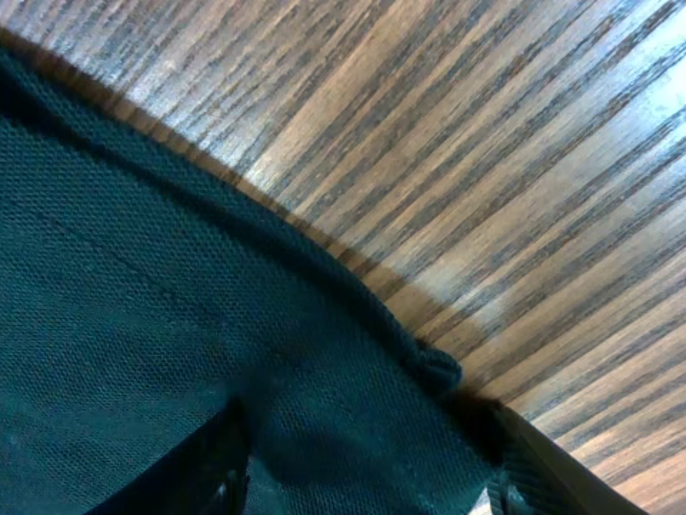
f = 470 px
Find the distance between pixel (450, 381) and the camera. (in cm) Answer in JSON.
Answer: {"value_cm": 8.7}
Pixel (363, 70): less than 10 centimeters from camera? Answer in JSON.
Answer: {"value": true}
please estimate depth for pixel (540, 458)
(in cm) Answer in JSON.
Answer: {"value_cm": 6.7}
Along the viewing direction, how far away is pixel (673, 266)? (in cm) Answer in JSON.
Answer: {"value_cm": 7.4}
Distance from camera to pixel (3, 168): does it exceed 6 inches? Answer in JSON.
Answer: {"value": false}
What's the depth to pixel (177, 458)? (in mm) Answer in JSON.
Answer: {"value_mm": 70}
